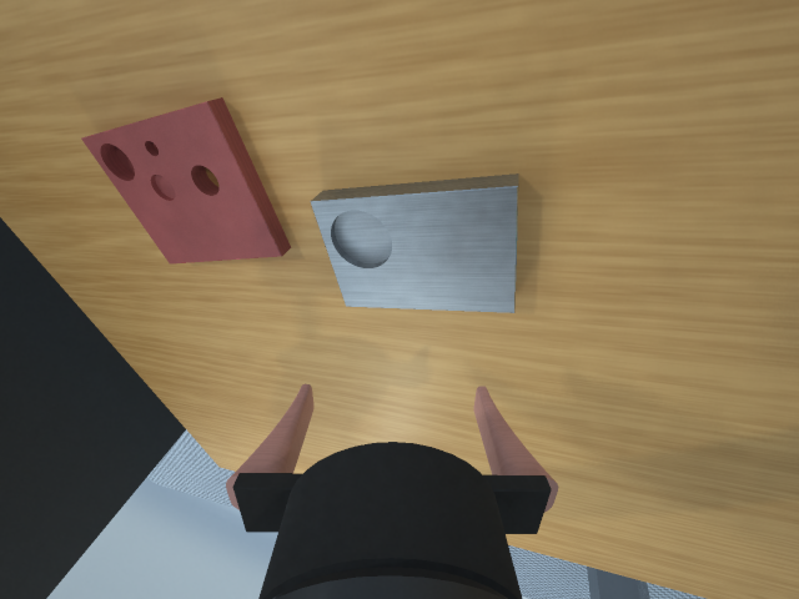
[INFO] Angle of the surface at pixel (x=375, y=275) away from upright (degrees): 89
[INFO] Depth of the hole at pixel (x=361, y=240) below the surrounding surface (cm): 0.5
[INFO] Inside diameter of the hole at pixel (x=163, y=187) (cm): 1.7
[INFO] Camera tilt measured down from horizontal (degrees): 48
